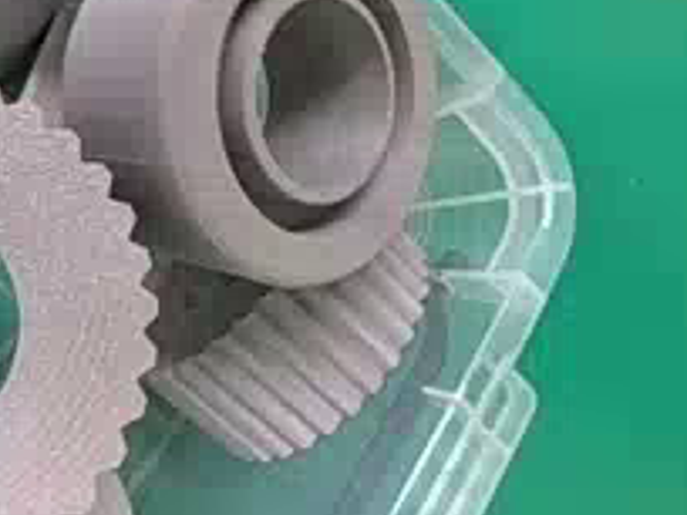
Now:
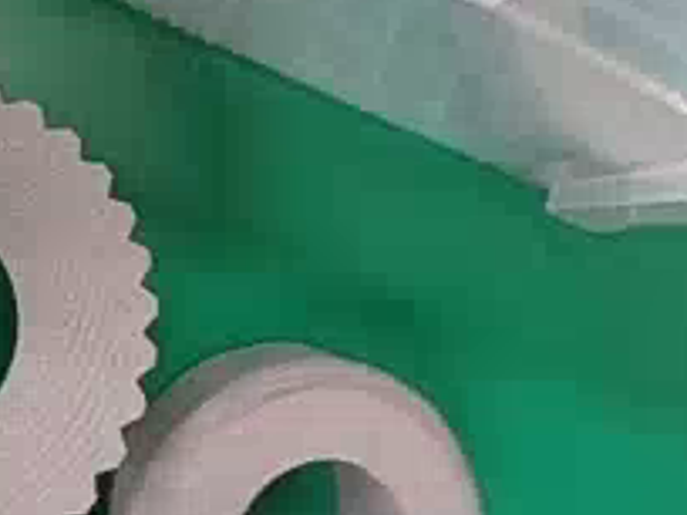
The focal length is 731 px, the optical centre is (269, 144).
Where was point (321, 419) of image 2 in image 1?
out of view
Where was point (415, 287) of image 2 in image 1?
out of view
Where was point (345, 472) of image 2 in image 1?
out of view
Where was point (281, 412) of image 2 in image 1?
out of view
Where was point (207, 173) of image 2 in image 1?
out of view
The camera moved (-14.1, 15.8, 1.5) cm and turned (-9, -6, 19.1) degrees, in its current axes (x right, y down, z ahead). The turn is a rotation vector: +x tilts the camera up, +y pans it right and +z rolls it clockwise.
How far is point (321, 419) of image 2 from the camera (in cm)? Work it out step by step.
In image 1: out of view, so can't triangulate
Depth ≈ 18.7 cm
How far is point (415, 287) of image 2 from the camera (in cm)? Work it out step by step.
In image 1: out of view, so can't triangulate
Depth ≈ 25.5 cm
